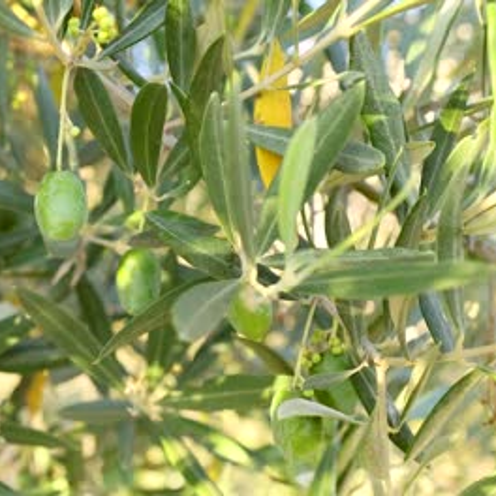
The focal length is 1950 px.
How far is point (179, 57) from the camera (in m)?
0.518
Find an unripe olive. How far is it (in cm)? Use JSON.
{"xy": [295, 433], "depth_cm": 50.1}
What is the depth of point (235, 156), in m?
0.419
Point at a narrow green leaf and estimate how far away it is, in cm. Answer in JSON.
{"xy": [393, 279], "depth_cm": 43.0}
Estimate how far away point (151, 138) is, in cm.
52.3
